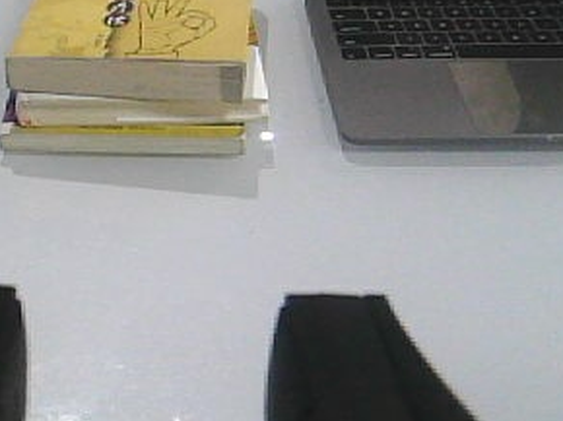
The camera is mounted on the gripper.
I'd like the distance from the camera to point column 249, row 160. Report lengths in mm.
594 mm.

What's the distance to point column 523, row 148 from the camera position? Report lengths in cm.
62.3 cm.

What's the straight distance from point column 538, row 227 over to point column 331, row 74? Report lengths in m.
0.175 m.

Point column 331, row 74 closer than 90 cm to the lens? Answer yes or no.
Yes.

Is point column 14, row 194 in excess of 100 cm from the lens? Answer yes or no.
No.

